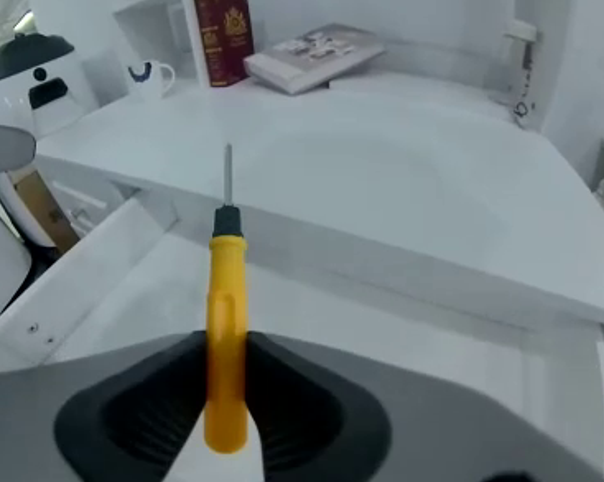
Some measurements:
Seen from the camera, point 305,7 lies at a depth of 50.2 cm.
In the comparison between point 117,338 and point 315,101, the closer to the camera is point 117,338.
Of point 407,79 and point 320,129, the shallower in depth is point 320,129.
Looking through the camera, point 127,27 is about 42.6 cm away.
The distance from point 305,7 to point 117,338 is 81.2 cm.
Point 116,257 sits 25.6 cm from the camera.
